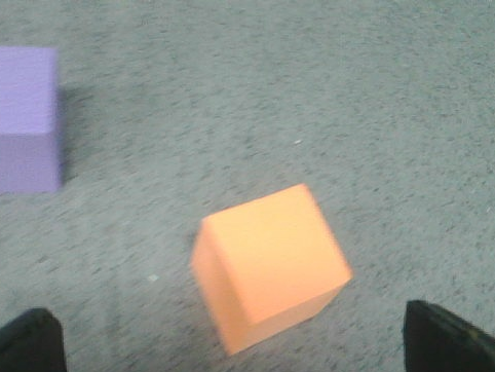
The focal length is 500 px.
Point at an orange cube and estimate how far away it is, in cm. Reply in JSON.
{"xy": [268, 261], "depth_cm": 24.9}
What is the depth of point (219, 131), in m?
0.360
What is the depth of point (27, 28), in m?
0.371
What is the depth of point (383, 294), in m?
0.321
